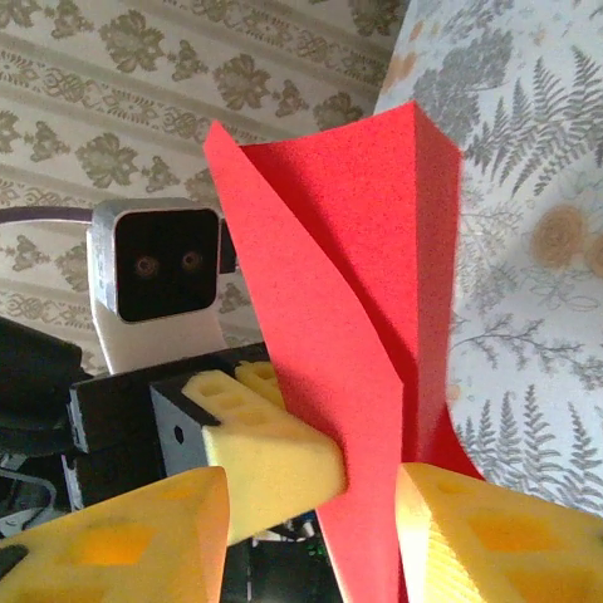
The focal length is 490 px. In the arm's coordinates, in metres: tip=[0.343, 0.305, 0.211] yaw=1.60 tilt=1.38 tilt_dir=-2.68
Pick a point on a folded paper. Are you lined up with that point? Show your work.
Folded paper: pixel (364, 289)
Where the gripper would land if it went straight down: right of the image
Error right in the image ≈ 0.003 m
Error up in the image ≈ 0.051 m
Image right, in the arm's axes = (cos(yaw), sin(yaw)) = (cos(1.60), sin(1.60)) = (-0.029, 1.000)
Image up, in the arm's axes = (-sin(yaw), cos(yaw)) = (-1.000, -0.029)
Move = error right × image right + error up × image up = 0.003 × (-0.029, 1.000) + 0.051 × (-1.000, -0.029) = (-0.051, 0.002) m
Goal = tip + move = (0.343, 0.305) + (-0.051, 0.002) = (0.292, 0.307) m
Length of the move = √((-0.051)² + 0.002²) = 0.051 m
Lined up (within 0.02 m)? 0.051 ≥ 0.02, so no
